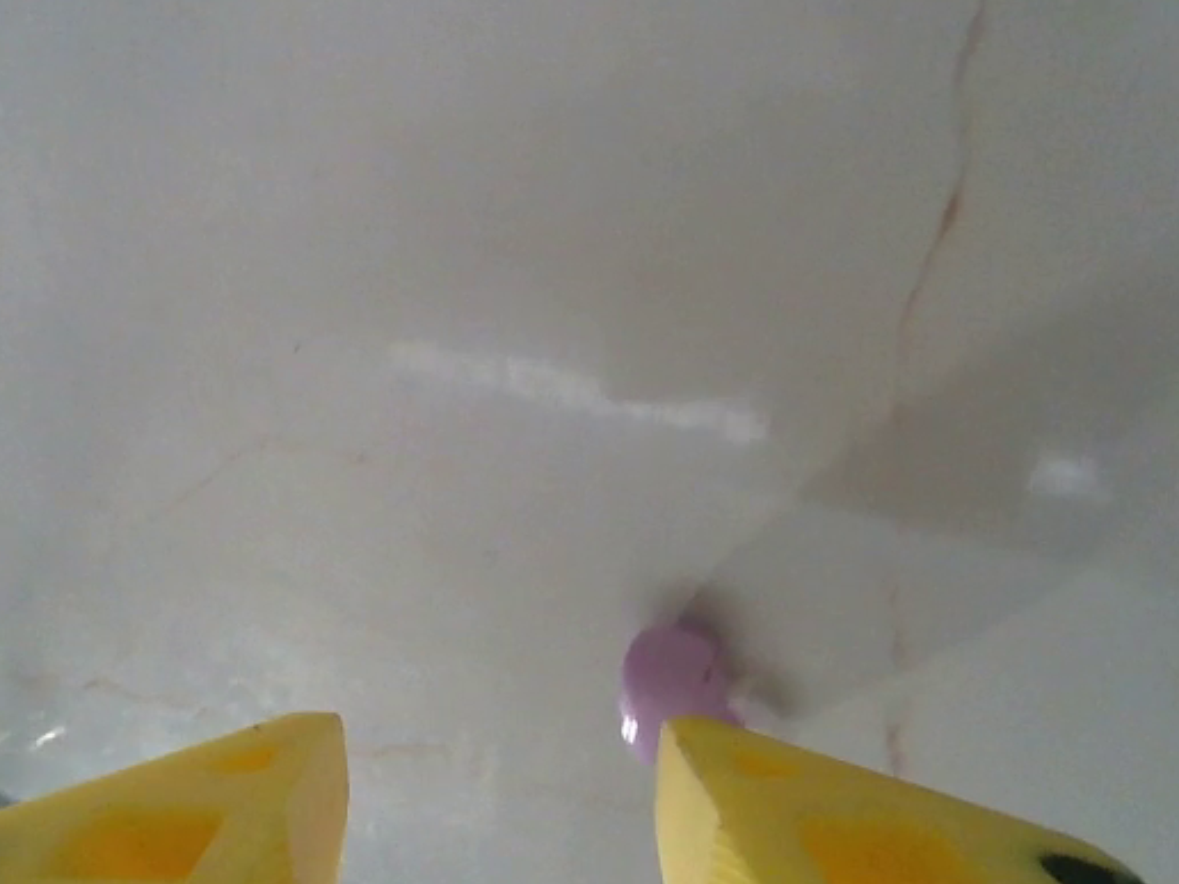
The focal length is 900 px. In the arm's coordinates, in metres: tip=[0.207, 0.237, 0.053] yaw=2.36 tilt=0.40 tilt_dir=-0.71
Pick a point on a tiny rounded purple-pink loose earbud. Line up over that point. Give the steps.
Tiny rounded purple-pink loose earbud: pixel (677, 674)
Going straight down, the gripper lands at: (614, 548)
Gap right in the picture ≈ 0.011 m
Gap up in the picture ≈ -0.014 m
Picture right, in the arm's axes = (cos(yaw), sin(yaw)) = (cos(2.36), sin(2.36)) = (-0.710, 0.704)
Picture up, in the arm's axes = (-sin(yaw), cos(yaw)) = (-0.704, -0.710)
Move = gap right × picture right + gap up × picture up = 0.011 × (-0.710, 0.704) + (-0.014) × (-0.704, -0.710) = (0.002, 0.018) m
Target = tip + move = (0.207, 0.237) + (0.002, 0.018) = (0.209, 0.255) m
Distance to move = √(0.002² + 0.018²) = 0.018 m
Lined up to begin with (within 0.02 m)? 0.018 < 0.02, so yes
